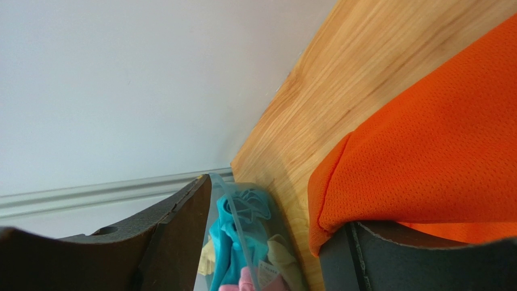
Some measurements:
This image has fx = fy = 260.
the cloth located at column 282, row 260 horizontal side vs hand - Right.
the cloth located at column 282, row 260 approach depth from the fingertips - 0.02 meters.
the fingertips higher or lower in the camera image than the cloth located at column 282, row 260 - Higher.
